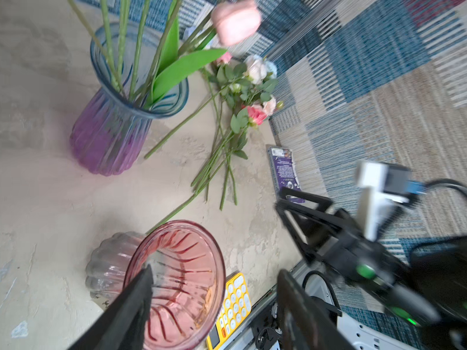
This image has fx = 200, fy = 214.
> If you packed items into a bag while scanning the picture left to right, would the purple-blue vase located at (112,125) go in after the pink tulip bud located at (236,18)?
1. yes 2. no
2.
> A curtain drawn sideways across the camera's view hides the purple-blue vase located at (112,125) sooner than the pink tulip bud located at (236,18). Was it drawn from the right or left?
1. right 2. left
2.
